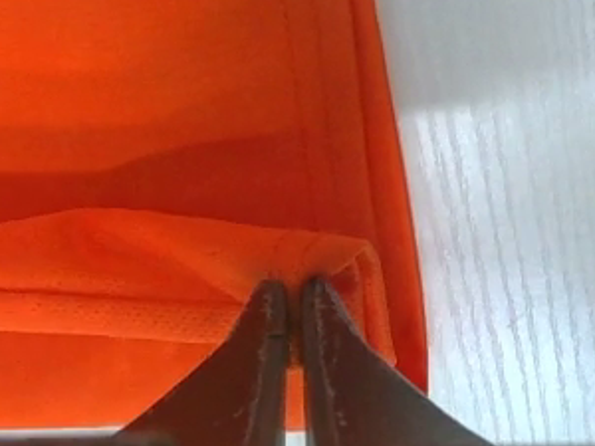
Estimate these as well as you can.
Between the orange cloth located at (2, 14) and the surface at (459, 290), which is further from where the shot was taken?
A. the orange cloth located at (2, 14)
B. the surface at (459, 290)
B
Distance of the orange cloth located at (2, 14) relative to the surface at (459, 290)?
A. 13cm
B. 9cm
A
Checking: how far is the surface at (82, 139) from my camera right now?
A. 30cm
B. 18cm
B
